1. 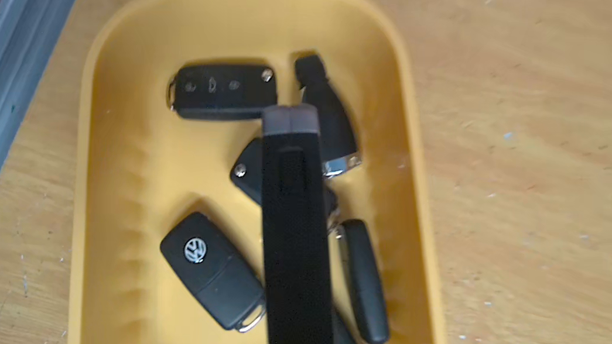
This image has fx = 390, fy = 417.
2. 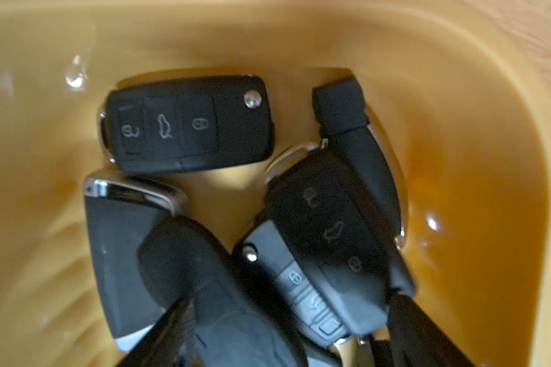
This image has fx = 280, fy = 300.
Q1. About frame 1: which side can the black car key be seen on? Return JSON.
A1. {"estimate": "left"}

